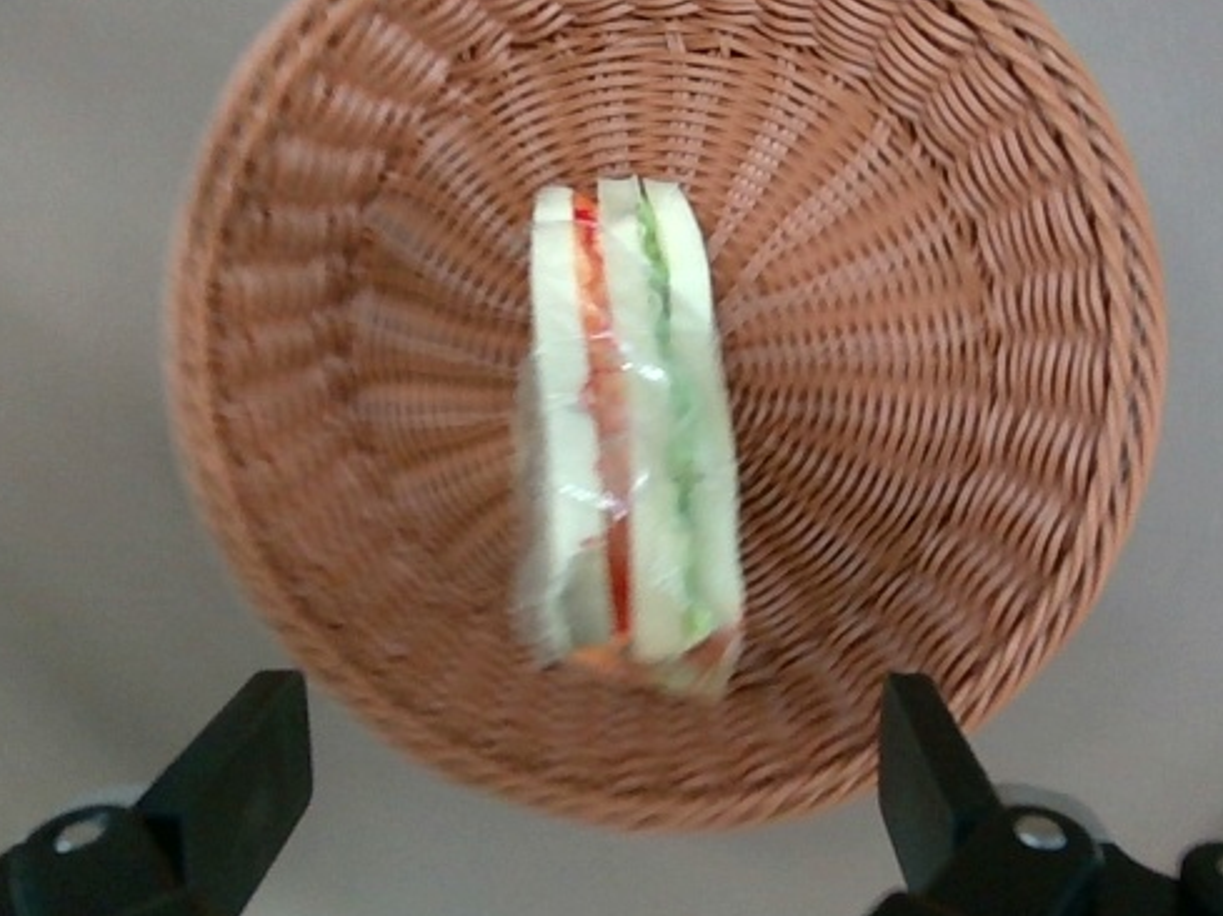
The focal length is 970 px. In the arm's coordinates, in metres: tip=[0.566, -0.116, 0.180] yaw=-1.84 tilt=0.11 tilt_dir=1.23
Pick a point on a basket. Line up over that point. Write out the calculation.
Basket: pixel (994, 339)
Going straight down, the gripper lands at: (647, 567)
Error right in the picture ~ 0.099 m
Error up in the picture ~ 0.038 m
Picture right, in the arm's axes = (cos(yaw), sin(yaw)) = (cos(-1.84), sin(-1.84)) = (-0.266, -0.964)
Picture up, in the arm's axes = (-sin(yaw), cos(yaw)) = (0.964, -0.266)
Move = error right * picture right + error up * picture up = 0.099 * (-0.266, -0.964) + 0.038 * (0.964, -0.266) = (0.010, -0.106) m
Target = tip + move = (0.566, -0.116) + (0.010, -0.106) = (0.576, -0.222) m
Length of the move = sqrt(0.010**2 + (-0.106)**2) = 0.106 m
Lined up to begin with (within 0.02 m)? 0.106 >= 0.02, so no
